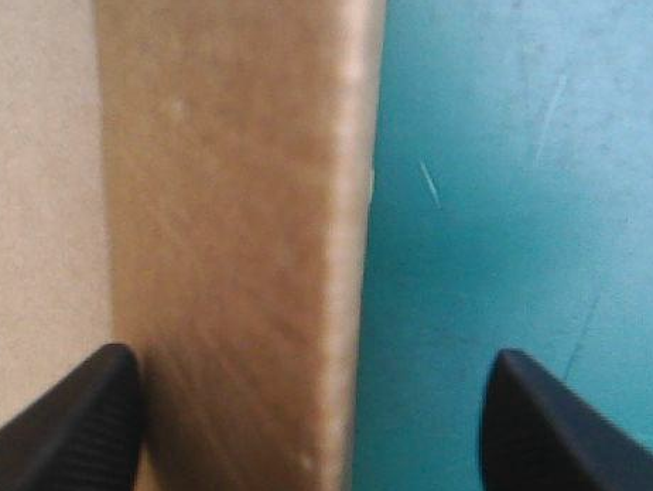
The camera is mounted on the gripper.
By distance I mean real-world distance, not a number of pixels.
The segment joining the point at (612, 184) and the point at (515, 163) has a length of 22 millimeters.
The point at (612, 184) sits 158 millimeters from the camera.
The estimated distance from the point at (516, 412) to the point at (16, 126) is 132 millimeters.
